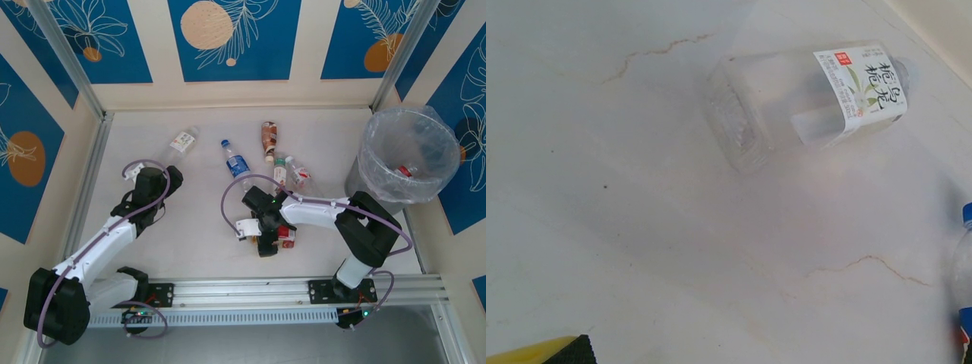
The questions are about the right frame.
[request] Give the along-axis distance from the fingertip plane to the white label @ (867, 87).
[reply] Roughly 21.9 cm.
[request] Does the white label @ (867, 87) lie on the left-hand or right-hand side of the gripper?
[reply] Right.
